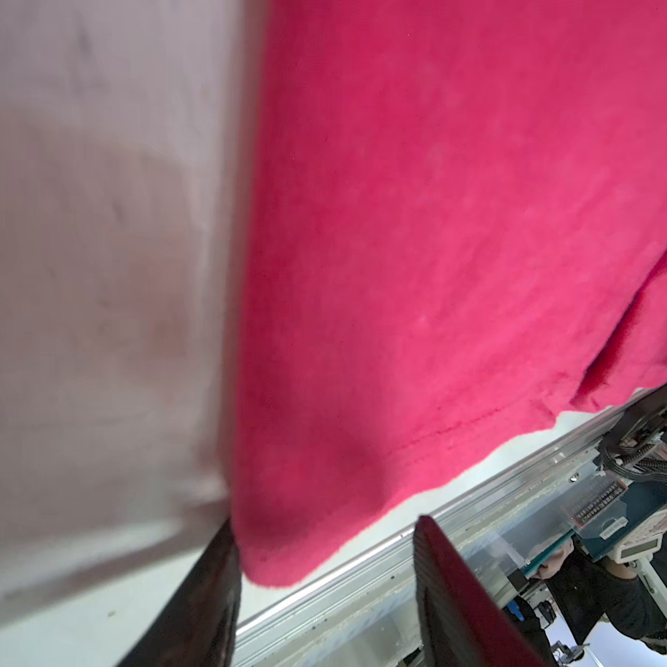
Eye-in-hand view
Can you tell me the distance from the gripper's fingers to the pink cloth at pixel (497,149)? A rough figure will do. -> ~0.09 m
